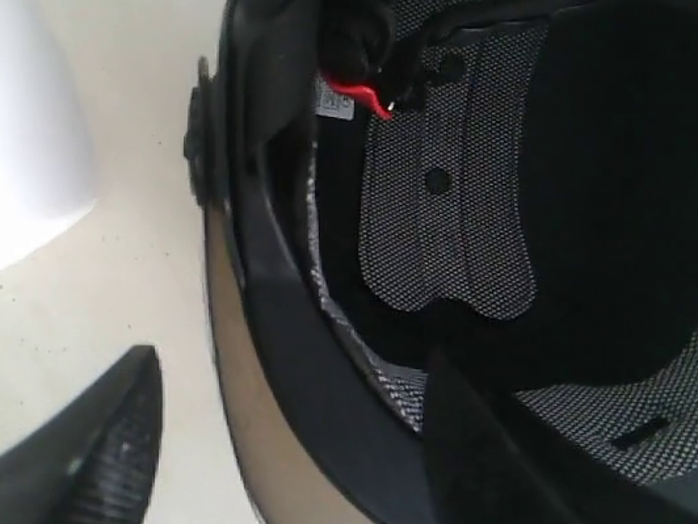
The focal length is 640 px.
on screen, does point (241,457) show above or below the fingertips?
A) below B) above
A
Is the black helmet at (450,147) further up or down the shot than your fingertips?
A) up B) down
A
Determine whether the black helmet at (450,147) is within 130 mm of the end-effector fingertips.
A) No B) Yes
A
